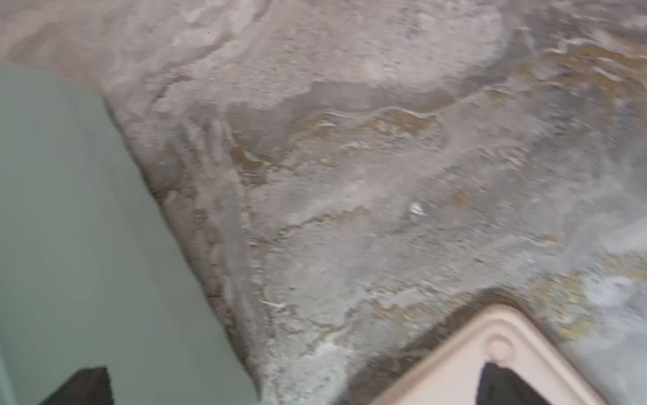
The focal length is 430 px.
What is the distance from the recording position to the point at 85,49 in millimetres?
329

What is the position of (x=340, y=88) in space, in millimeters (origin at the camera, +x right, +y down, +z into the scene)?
(8, -60, 234)

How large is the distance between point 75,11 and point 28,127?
0.516 feet

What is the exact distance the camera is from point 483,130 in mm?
205

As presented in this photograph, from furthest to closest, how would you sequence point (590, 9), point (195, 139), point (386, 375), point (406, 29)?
point (195, 139), point (386, 375), point (406, 29), point (590, 9)

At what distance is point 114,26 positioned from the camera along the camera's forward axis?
31.2cm

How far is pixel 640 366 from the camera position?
0.625 feet

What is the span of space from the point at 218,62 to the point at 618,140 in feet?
0.724

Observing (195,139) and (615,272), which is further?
(195,139)

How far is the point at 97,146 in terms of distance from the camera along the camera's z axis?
0.904 feet

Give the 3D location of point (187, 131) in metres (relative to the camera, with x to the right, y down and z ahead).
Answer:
(-0.095, -0.046, 0.285)

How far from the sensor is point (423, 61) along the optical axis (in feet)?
0.702

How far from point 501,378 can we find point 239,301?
20.4cm

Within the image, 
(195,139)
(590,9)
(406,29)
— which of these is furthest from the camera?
(195,139)

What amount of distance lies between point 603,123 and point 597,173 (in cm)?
2.0

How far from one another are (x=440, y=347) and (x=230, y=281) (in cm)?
13.3

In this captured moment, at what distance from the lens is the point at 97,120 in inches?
11.65

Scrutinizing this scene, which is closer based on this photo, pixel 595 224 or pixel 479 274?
pixel 595 224

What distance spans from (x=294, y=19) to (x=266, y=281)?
0.487 ft

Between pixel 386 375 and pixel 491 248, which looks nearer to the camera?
pixel 491 248

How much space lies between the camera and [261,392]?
10.76 inches

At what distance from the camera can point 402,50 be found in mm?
218

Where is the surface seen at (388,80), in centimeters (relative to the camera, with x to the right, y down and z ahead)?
(3.3, -6.1, 22.2)
